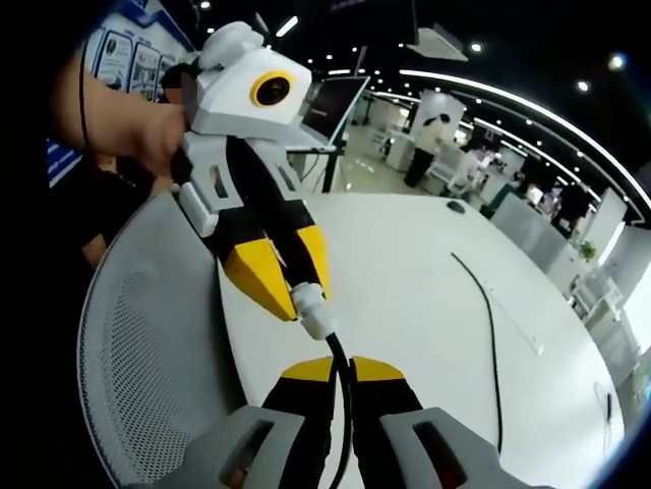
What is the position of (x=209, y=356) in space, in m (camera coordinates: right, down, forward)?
(-0.169, 0.137, 0.228)

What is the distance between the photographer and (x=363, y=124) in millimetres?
4925

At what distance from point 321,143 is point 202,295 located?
52.4 centimetres

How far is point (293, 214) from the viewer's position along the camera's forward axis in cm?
13.3

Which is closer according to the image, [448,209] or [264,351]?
[264,351]

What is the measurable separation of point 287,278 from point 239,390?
20.7 cm

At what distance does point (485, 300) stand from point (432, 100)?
6083mm

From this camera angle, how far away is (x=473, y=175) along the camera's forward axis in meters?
2.55

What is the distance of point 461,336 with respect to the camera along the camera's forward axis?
13.34 inches

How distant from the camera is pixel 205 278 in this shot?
0.31 meters

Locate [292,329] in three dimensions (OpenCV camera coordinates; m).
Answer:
(-0.062, 0.111, 0.295)

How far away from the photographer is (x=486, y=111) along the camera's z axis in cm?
378.0

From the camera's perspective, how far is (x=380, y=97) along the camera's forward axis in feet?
14.81

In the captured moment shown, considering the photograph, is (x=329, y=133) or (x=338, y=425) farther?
(x=329, y=133)

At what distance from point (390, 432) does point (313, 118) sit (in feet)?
2.72

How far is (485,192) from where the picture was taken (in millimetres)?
4212

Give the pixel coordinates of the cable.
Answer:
(339, 356)

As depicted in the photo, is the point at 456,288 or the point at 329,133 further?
the point at 329,133
